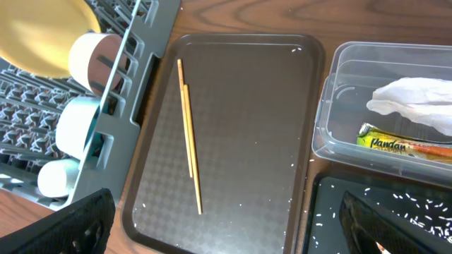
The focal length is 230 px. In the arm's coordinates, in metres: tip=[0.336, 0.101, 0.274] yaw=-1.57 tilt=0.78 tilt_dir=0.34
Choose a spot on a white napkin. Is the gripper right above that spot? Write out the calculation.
White napkin: pixel (417, 97)
Spot straight below the gripper: (281, 199)
Offset right in the picture ≈ 0.185 m
Offset up in the picture ≈ 0.131 m
Picture right, in the arm's axes = (cos(yaw), sin(yaw)) = (cos(-1.57), sin(-1.57)) = (0.001, -1.000)
Picture up, in the arm's axes = (-sin(yaw), cos(yaw)) = (1.000, 0.001)
Move = offset right × picture right + offset up × picture up = 0.185 × (0.001, -1.000) + 0.131 × (1.000, 0.001) = (0.131, -0.185) m
Goal = tip + move = (0.336, 0.101) + (0.131, -0.185) = (0.467, -0.084) m
Length of the move = √(0.131² + (-0.185)²) = 0.227 m
Lined up (within 0.02 m)? 0.227 ≥ 0.02, so no
